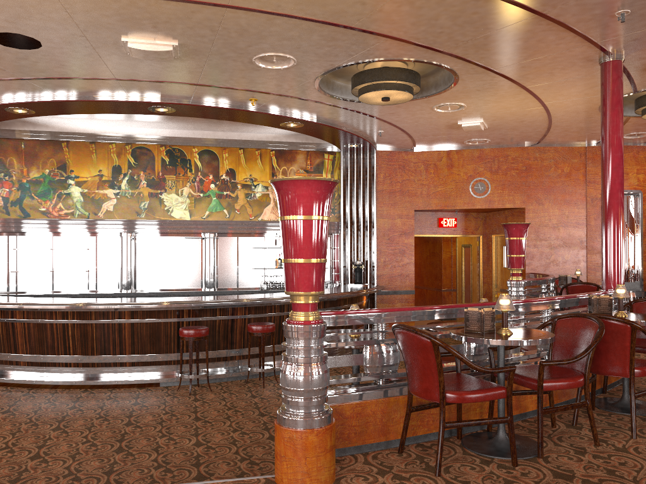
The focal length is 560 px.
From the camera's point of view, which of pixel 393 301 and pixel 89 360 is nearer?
pixel 89 360

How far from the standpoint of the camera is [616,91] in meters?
5.57

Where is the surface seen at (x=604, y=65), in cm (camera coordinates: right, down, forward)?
(283, -186, 563)

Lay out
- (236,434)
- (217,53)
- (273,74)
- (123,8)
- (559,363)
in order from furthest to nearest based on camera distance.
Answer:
(273,74), (217,53), (236,434), (123,8), (559,363)

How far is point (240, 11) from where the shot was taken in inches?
179

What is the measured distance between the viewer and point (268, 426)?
5.27m

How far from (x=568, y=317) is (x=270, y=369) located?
391 centimetres

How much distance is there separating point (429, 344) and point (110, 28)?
12.9 feet

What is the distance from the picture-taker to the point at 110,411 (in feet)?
19.0

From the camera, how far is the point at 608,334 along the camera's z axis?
12.3 feet

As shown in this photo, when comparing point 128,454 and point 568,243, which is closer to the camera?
point 128,454

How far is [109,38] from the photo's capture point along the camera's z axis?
5.13 m

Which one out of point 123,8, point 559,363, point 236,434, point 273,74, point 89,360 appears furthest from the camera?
point 89,360

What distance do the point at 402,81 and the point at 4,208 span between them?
6.96 m

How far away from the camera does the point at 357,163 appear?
34.2 feet

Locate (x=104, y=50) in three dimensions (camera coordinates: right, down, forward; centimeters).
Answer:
(-212, -193, 541)

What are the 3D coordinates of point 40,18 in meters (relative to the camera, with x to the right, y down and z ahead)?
(-2.37, -1.94, 4.69)

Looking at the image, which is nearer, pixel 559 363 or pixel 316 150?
pixel 559 363

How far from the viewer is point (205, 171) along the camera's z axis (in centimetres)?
999

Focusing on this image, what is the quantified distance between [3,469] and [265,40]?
417 centimetres

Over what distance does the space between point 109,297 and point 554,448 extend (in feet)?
25.4

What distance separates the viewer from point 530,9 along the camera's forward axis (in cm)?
453

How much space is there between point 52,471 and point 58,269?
6100 millimetres
